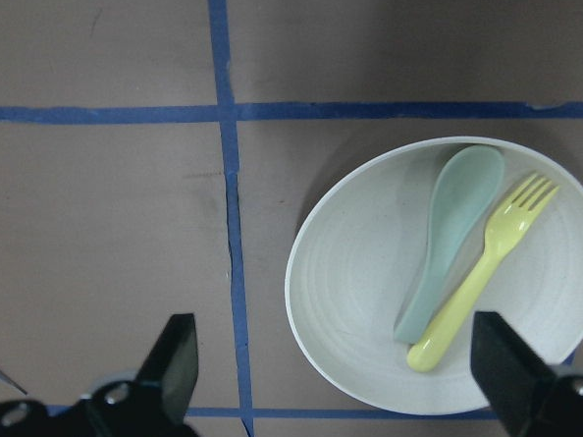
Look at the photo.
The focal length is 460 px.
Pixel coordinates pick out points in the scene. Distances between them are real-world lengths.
point (305, 249) to point (127, 372) dist: 17.7 cm
distant one of point (127, 372), point (65, 134): Point (127, 372)
farther one between point (283, 194) and point (55, 378): Point (55, 378)
